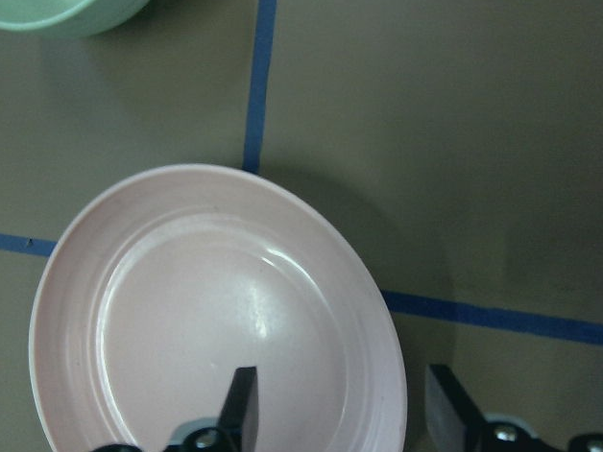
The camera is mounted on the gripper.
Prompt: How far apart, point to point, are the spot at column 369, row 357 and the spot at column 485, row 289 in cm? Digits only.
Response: 6.7

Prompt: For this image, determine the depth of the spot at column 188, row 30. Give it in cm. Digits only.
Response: 25.1

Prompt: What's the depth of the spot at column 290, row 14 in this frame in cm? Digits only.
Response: 23.8

